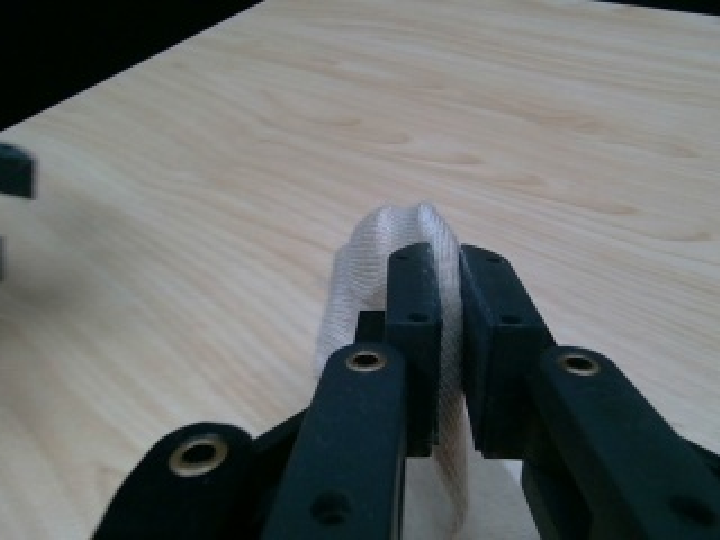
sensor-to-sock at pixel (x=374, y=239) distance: 0.125 m
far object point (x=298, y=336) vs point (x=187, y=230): point (x=187, y=230)
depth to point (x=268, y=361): 0.203 m
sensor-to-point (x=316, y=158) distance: 0.297 m
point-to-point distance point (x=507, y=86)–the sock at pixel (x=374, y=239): 0.242 m
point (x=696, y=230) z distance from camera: 0.205 m
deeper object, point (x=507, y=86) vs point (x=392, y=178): point (x=507, y=86)
